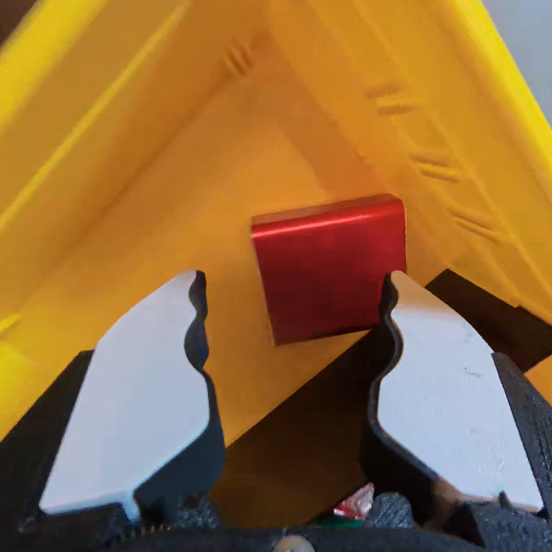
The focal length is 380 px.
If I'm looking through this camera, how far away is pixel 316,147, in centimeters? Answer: 16.5
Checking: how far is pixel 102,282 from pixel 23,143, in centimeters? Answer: 11.5
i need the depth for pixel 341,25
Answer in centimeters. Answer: 9.7
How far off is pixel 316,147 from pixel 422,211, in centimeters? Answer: 5.2
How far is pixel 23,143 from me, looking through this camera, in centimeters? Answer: 7.4
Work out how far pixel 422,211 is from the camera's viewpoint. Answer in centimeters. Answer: 15.4
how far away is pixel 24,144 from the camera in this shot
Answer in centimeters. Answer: 7.5
